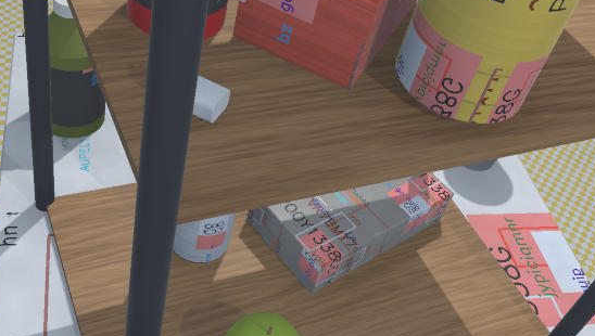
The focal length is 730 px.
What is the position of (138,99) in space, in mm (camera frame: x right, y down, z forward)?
(-74, -32, 339)

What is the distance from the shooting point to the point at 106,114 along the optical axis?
2.450ft

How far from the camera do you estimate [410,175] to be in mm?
350

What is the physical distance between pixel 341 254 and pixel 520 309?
0.592 feet

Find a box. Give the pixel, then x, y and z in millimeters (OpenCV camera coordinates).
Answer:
[349, 225], at (45, 51, 646)

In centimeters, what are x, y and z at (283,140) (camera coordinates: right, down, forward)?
(-0.6, -1.3, 34.0)

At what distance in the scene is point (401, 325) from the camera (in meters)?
0.634

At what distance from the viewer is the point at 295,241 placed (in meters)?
0.625

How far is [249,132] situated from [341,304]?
0.331 meters

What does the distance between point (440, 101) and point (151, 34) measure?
18.1cm

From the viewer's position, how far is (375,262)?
67.6cm

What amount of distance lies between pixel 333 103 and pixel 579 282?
459 mm

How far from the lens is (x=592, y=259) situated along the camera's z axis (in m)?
1.825

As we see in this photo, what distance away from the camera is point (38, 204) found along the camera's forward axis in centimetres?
64.0

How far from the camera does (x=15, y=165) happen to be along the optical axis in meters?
0.675
